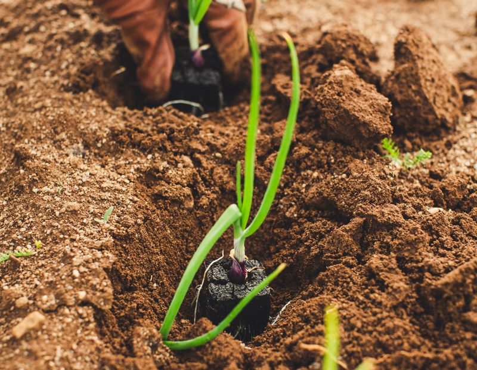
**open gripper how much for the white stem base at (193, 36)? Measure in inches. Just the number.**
0.3

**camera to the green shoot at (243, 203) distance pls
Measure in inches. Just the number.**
17.6

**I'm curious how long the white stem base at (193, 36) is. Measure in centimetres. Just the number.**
2.3

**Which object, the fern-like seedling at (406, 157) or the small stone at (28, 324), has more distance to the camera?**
fern-like seedling

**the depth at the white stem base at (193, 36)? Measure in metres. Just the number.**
0.590

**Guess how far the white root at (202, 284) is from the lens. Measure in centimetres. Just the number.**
50.0

